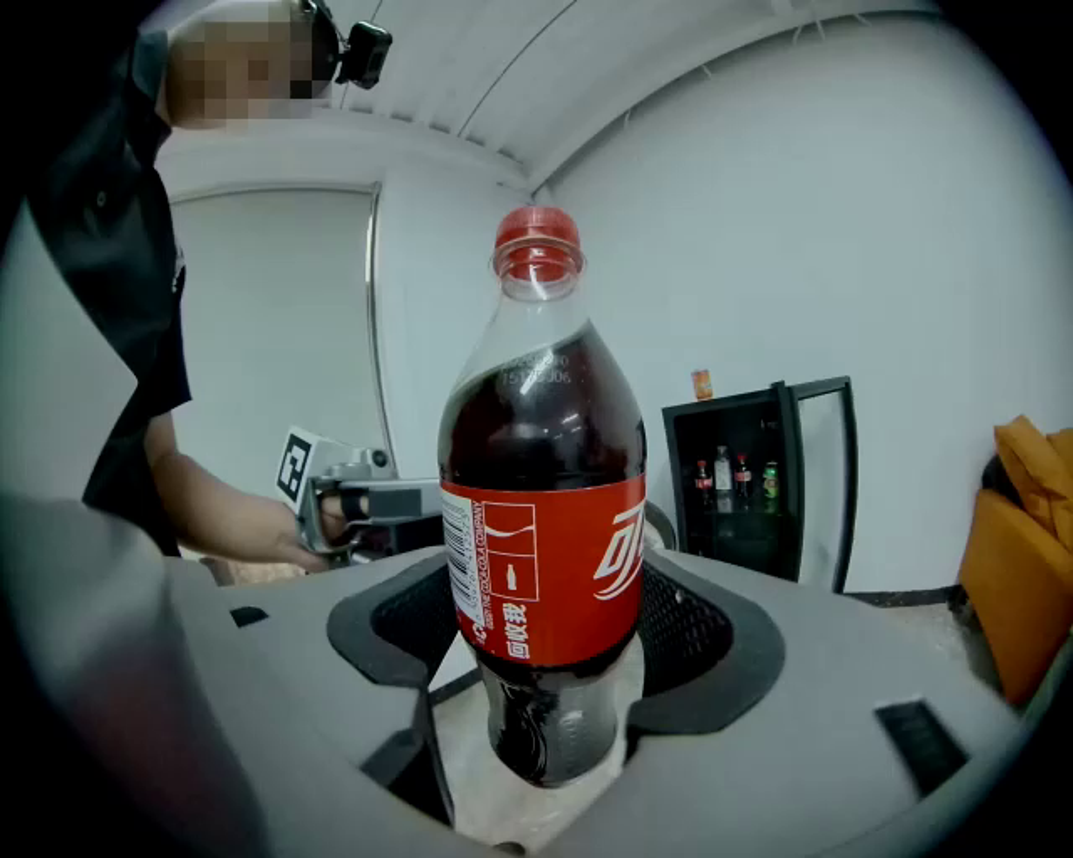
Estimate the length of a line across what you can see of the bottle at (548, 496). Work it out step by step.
Real size ~ 6.7 cm
Endpoints: (443, 496), (644, 496)
Size in pixels = 644 - 443 = 201 px
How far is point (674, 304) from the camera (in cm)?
102.5
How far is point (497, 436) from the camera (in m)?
0.071
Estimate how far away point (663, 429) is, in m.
1.161
